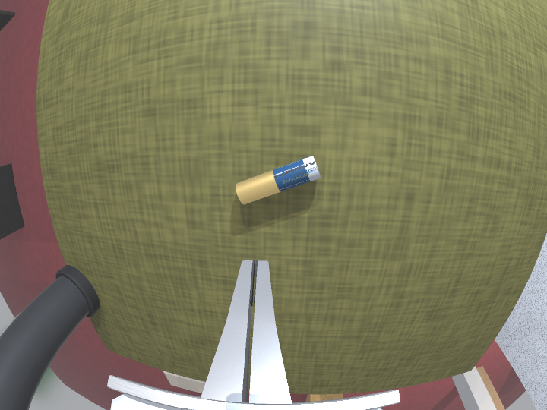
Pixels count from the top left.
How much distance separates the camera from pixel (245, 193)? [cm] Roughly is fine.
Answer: 18 centimetres
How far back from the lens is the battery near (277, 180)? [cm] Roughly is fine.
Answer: 18 centimetres
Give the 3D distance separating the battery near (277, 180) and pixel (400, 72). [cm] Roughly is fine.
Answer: 14 centimetres
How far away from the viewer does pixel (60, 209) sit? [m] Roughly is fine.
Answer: 0.24 metres
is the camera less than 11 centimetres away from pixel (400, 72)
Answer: no
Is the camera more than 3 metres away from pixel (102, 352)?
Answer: no
